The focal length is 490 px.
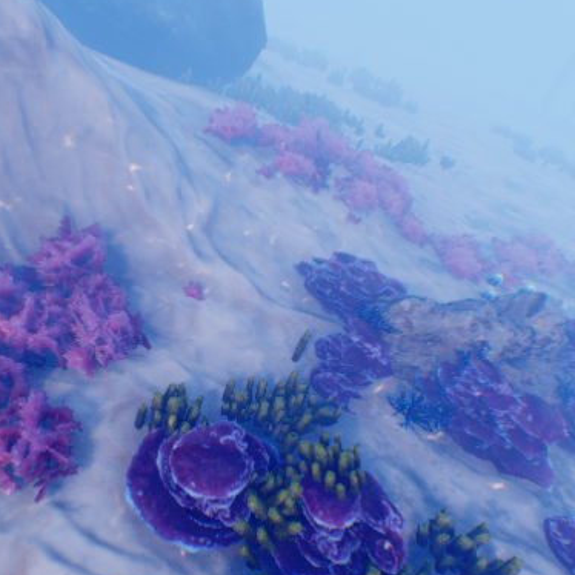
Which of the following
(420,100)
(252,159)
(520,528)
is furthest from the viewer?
(420,100)

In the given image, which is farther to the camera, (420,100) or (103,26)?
(420,100)

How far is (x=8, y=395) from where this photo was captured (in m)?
5.98

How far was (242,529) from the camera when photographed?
5.46 metres

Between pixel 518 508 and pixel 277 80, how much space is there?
23.5 m

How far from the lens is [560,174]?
3169 cm

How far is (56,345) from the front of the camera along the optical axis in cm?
672

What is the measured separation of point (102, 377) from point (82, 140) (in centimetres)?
432

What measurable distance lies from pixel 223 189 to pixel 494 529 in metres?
8.70

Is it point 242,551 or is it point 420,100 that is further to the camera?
point 420,100

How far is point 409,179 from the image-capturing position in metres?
20.3

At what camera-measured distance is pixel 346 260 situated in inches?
419

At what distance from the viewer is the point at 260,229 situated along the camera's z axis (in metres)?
11.7

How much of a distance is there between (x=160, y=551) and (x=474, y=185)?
21634 millimetres

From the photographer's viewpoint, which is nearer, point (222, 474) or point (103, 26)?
point (222, 474)

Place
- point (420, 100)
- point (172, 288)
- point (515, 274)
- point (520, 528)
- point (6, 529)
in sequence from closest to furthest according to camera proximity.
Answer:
point (6, 529) < point (520, 528) < point (172, 288) < point (515, 274) < point (420, 100)

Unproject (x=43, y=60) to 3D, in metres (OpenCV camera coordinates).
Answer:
(-4.11, -3.75, 8.32)

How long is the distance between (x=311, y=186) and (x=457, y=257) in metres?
4.40

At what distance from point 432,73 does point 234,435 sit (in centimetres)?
5709

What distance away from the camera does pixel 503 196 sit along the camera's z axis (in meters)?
23.5

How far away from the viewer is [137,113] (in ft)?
33.7

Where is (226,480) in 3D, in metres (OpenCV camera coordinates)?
(-0.72, 2.27, 5.49)

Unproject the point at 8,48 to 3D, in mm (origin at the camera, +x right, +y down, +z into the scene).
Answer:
(-4450, -3753, 7847)
